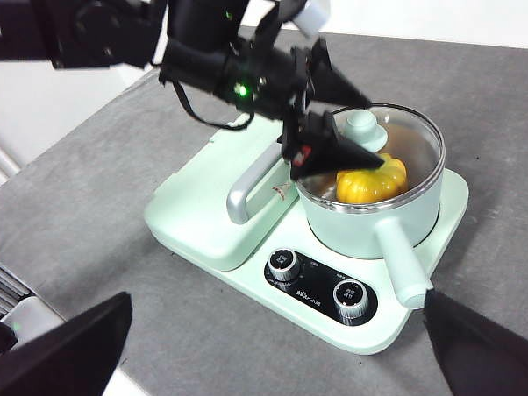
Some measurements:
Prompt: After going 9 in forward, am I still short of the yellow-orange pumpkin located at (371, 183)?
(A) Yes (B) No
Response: A

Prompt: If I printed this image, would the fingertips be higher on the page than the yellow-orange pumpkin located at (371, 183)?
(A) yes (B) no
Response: B

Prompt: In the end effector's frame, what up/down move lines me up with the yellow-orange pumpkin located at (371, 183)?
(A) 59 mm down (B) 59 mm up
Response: A

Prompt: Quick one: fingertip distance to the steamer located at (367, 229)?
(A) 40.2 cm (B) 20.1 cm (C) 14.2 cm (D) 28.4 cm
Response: D

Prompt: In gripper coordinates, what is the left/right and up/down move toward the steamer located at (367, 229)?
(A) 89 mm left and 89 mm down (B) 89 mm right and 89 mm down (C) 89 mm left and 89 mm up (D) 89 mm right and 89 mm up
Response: B

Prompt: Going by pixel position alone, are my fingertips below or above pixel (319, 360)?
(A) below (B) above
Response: B

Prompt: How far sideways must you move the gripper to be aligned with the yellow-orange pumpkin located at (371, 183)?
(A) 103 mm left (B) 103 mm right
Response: B

